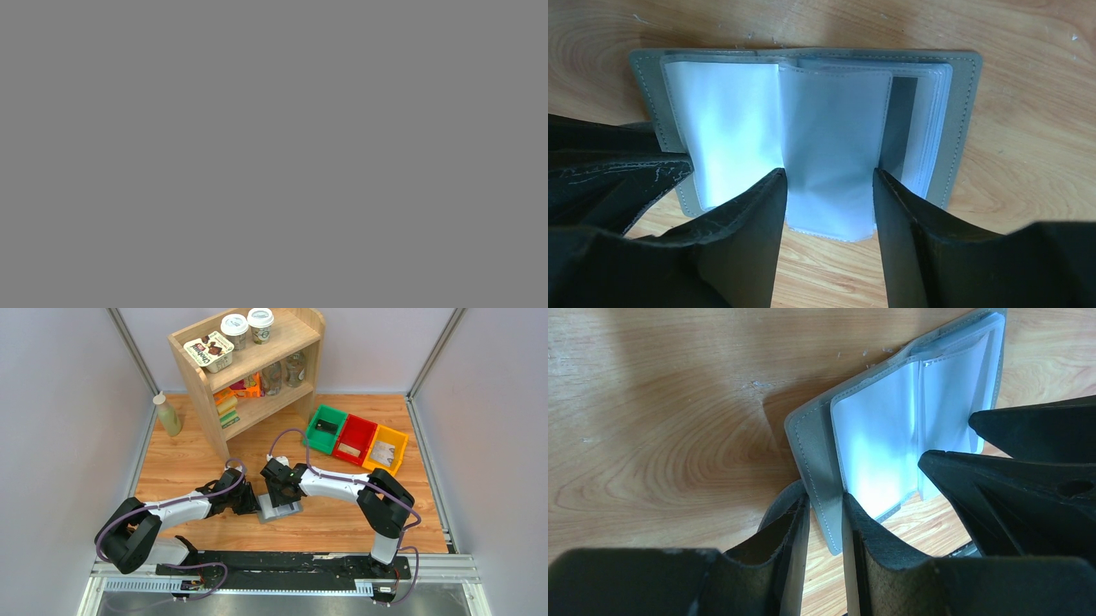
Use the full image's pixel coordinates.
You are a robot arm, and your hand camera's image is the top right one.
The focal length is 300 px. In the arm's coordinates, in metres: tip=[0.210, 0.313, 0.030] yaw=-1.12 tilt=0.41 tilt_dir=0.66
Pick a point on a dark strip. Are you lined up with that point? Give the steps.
Dark strip: pixel (904, 125)
Going straight down, the gripper lands at: (818, 176)
Offset right in the image ≈ 0.040 m
Offset up in the image ≈ 0.028 m
Image right, in the arm's axes = (cos(yaw), sin(yaw)) = (cos(-1.12), sin(-1.12)) = (0.436, -0.900)
Image up, in the arm's axes = (-sin(yaw), cos(yaw)) = (0.900, 0.436)
Move = offset right × image right + offset up × image up = 0.040 × (0.436, -0.900) + 0.028 × (0.900, 0.436) = (0.043, -0.024) m
Target = tip + move = (0.210, 0.313) + (0.043, -0.024) = (0.253, 0.289) m
Length of the move = √(0.043² + (-0.024)²) = 0.049 m
Lined up (within 0.02 m)? 0.049 ≥ 0.02, so no
